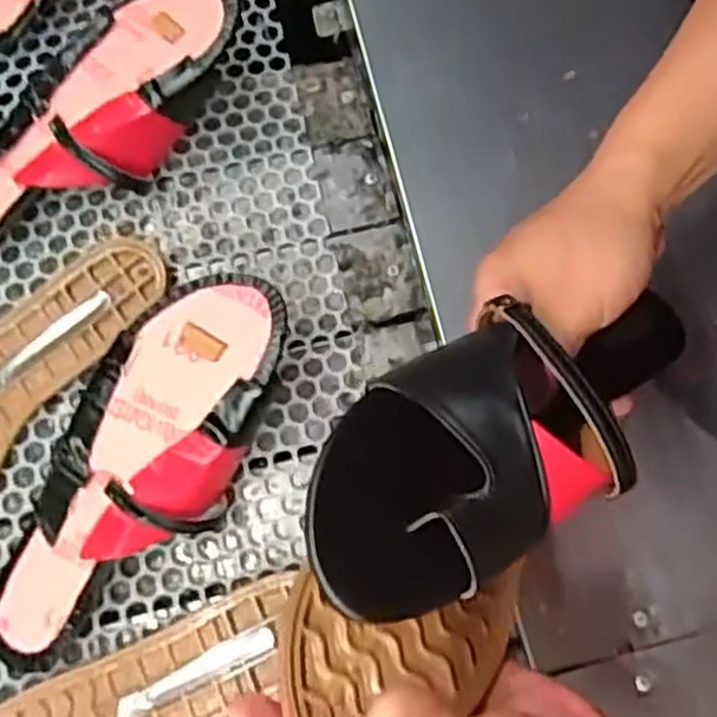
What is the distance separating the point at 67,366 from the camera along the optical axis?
20.12 inches

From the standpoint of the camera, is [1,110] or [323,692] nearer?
[323,692]

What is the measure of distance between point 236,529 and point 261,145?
251 mm

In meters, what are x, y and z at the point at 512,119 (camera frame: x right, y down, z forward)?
(0.106, -0.167, 0.541)

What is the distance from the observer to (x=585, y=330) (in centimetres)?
37.2

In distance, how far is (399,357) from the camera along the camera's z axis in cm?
52.1

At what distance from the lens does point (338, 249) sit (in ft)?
1.751

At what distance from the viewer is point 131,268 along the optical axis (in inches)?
20.42

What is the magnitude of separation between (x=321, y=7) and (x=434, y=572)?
42.4cm

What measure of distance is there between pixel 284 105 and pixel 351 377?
19.9cm

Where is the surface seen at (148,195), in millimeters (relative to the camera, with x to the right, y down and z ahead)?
(-141, -113, 537)

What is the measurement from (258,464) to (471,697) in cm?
20.0

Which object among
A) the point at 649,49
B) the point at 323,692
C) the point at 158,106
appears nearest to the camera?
the point at 323,692

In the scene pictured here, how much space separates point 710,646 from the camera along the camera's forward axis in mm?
467

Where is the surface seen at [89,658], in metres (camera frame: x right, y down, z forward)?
(-0.151, 0.164, 0.486)

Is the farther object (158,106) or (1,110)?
(1,110)

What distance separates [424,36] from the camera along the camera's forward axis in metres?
0.564

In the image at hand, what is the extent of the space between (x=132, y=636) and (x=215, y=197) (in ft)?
0.893

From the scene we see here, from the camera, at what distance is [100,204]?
538 mm

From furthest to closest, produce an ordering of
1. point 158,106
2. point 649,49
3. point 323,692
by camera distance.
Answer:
point 649,49
point 158,106
point 323,692

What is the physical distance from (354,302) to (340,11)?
8.79 inches

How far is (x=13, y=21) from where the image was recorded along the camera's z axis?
1.783 ft
